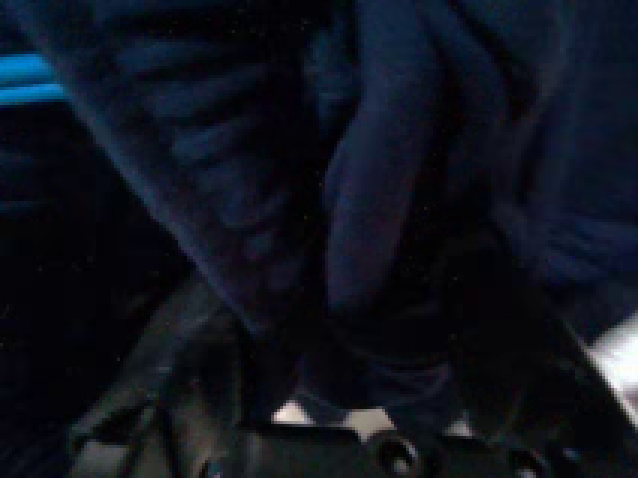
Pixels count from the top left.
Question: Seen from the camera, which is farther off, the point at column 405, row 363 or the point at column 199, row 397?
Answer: point at column 405, row 363

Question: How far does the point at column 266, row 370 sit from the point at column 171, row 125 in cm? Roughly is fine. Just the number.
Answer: 4

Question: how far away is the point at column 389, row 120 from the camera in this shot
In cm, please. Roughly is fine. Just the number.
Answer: 6

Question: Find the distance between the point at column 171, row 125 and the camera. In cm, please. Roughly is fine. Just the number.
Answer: 6

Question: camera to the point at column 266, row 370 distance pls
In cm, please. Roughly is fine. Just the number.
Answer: 7

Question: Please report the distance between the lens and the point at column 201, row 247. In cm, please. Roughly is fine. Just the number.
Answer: 6

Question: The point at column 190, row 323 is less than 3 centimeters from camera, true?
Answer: no

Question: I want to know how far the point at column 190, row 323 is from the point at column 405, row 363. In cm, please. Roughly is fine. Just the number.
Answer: 4

